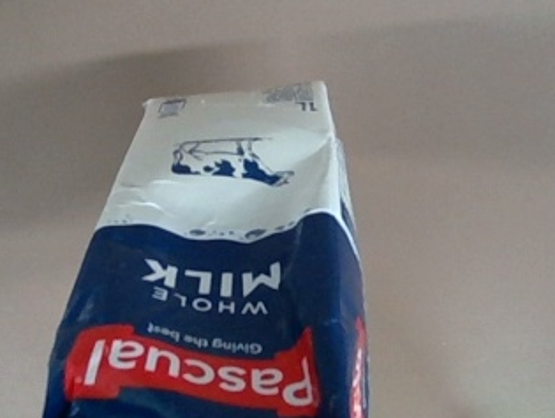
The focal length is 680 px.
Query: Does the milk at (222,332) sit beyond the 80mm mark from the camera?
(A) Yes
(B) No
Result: A
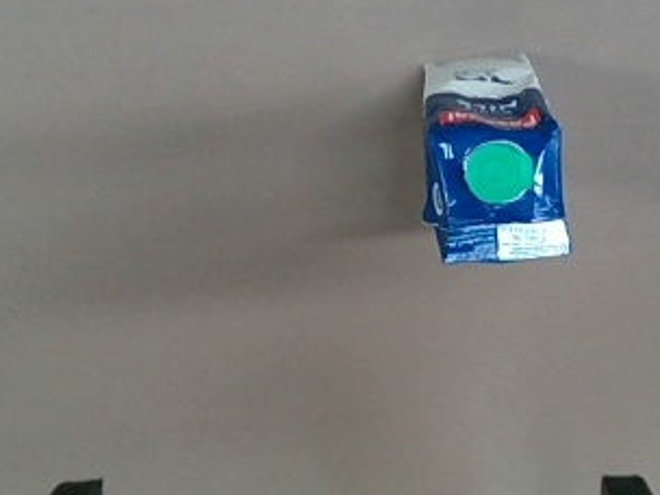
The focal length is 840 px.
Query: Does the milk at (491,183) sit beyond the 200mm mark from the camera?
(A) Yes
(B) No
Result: A
